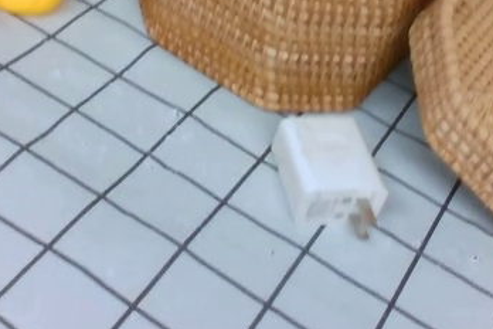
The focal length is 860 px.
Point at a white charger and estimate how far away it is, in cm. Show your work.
Position in the image: (333, 183)
Endpoints: (286, 190), (374, 163)
Size in the image = sqrt((374 - 286)^2 + (190 - 163)^2) = 92 px
Physical size: about 4.8 cm
Distance = focal length * physical size / size in the image = 860 * 4.8 / 92 = 44.9 cm
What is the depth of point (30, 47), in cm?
49.2
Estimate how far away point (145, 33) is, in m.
0.53
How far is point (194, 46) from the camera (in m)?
0.51
